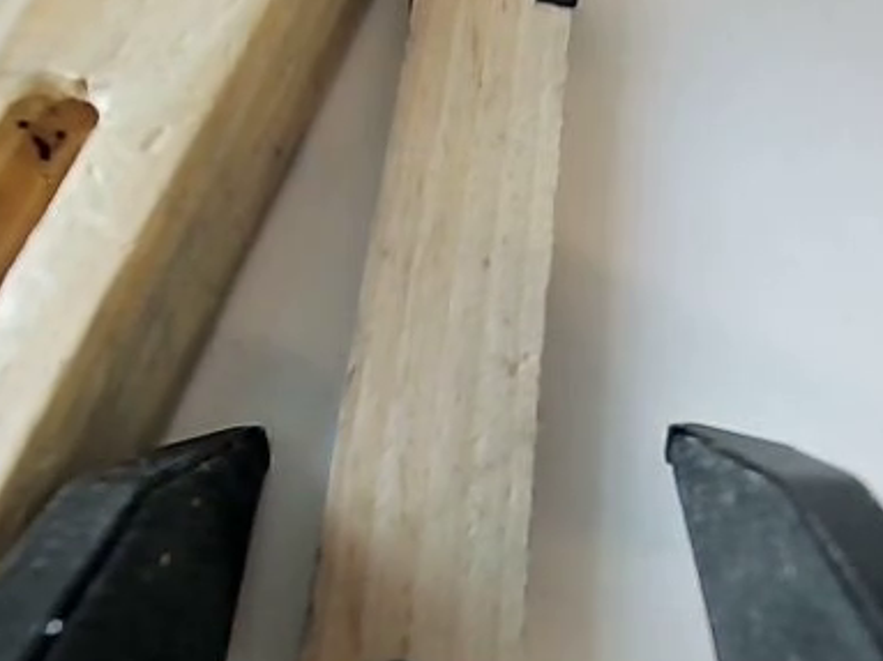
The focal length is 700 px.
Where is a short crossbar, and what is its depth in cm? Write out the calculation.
Position in the image: (459, 272)
Edge pixels: (350, 353), (541, 372)
Size in the image = sqrt((541 - 350)^2 + (372 - 353)^2) = 192 px
True size ≈ 2.6 cm
Distance from the camera = focal length * true size / size in the image = 700 * 2.6 / 192 = 9.5 cm
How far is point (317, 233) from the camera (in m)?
0.116
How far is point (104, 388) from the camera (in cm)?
8.2
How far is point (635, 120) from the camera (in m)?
0.126
